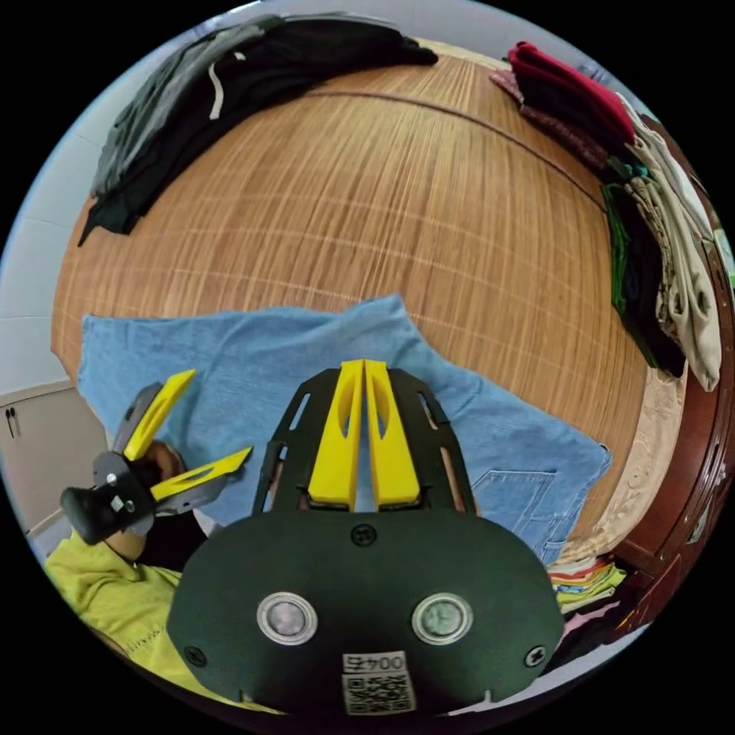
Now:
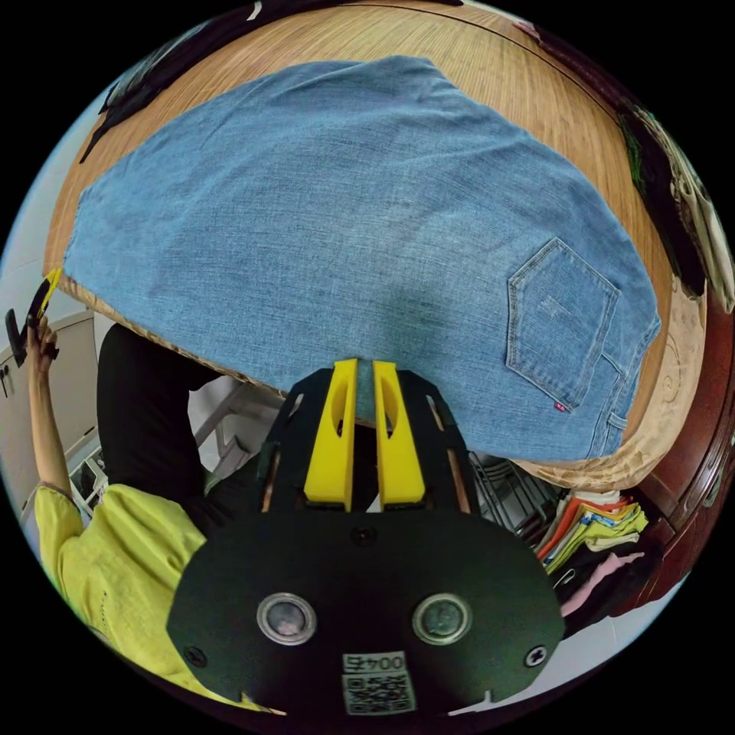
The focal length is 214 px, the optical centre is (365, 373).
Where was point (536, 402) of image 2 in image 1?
hidden
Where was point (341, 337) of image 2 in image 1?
hidden
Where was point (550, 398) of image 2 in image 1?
hidden
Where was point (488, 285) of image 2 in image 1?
hidden
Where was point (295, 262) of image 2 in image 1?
hidden
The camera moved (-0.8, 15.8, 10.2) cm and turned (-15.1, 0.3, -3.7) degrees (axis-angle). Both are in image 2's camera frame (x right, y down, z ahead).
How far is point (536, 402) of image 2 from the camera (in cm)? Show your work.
Match in image 1: hidden, so can't triangulate
Depth ≈ 16.1 cm
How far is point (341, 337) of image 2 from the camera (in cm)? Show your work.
Match in image 1: hidden, so can't triangulate
Depth ≈ 16.1 cm
